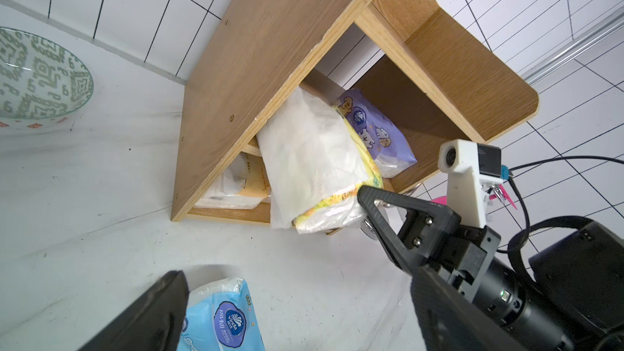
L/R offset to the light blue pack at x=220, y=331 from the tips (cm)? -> 7.6 left
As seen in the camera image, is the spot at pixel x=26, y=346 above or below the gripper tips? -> below
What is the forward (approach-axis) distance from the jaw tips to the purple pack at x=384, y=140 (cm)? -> 26.8
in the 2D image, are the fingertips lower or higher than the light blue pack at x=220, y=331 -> higher
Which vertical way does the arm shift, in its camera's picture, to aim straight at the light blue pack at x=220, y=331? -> down
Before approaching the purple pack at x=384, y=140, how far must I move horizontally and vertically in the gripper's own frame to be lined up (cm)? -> 14.1 right, 7.6 down
